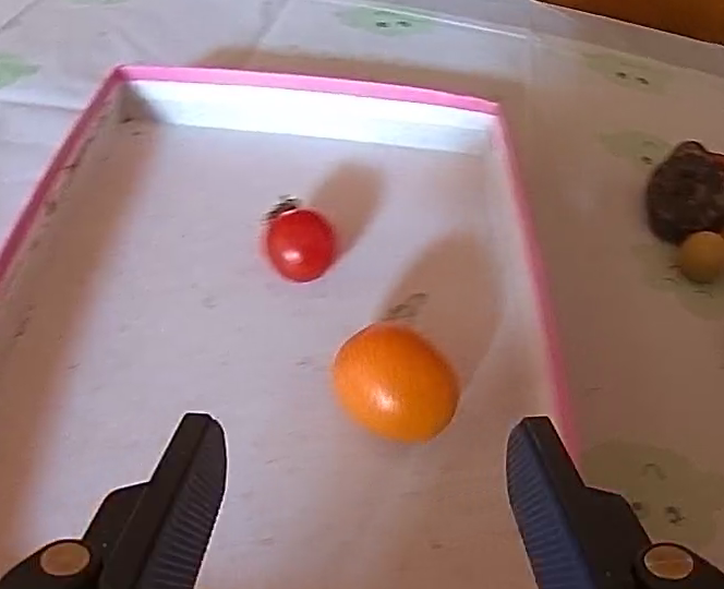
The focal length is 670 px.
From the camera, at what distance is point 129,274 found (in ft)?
0.818

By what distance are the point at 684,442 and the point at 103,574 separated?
0.220m

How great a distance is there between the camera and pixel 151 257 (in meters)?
0.256

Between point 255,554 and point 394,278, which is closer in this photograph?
point 255,554

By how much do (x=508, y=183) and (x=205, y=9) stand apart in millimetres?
261

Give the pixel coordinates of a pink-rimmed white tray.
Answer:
[533, 256]

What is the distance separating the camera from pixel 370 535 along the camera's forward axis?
19.3 centimetres

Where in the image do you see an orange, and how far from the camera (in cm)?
(394, 382), 19.6 cm

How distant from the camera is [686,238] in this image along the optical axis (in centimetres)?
30.1

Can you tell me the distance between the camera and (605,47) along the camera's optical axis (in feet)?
1.439

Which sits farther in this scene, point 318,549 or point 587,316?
point 587,316

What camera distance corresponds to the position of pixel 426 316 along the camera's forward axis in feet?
0.827

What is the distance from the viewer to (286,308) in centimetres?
24.8

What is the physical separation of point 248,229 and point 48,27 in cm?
24.6

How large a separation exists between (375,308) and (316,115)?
0.370 ft

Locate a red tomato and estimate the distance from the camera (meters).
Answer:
[301,245], 0.243 meters

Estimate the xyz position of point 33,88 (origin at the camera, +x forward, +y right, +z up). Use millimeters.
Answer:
(336, -187, 114)

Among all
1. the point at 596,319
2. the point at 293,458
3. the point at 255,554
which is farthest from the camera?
the point at 596,319

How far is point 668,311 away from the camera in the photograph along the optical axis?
10.86 inches

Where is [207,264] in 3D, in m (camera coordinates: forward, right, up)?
(0.258, -0.060, 0.011)
